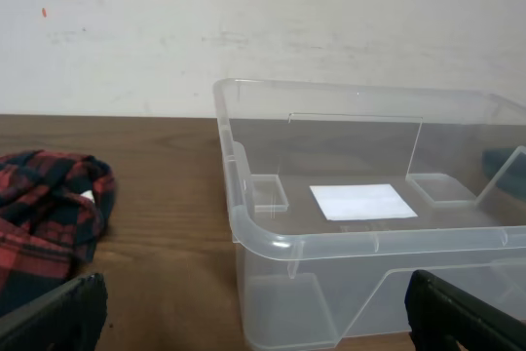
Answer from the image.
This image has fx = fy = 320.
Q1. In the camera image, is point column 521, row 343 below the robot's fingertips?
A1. yes

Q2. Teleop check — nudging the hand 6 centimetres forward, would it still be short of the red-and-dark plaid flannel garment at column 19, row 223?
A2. yes

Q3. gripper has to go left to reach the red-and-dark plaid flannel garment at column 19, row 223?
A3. yes

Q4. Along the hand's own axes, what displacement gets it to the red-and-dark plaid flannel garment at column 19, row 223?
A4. left 20.4 centimetres, down 8.8 centimetres, forward 15.9 centimetres

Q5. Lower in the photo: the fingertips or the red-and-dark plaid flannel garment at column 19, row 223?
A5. the fingertips

